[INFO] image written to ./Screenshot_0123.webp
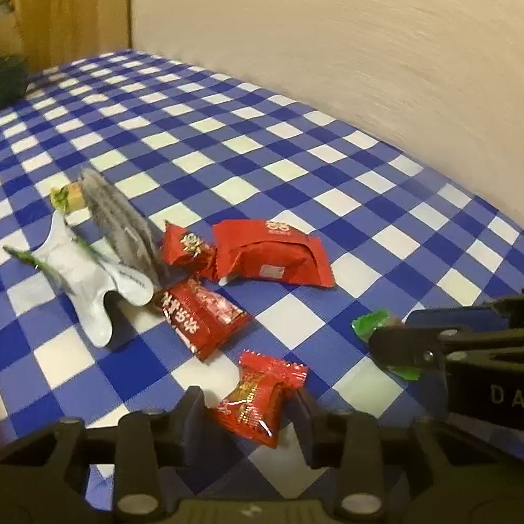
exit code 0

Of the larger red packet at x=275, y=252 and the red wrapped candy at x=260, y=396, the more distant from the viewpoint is the larger red packet.
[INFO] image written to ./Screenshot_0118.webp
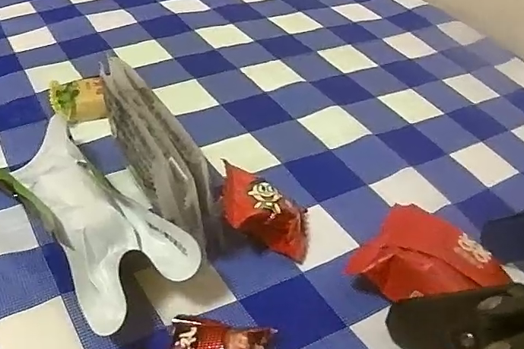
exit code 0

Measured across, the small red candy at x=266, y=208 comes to 0.020 meters.
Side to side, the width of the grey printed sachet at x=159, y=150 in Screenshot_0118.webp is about 0.024 meters.
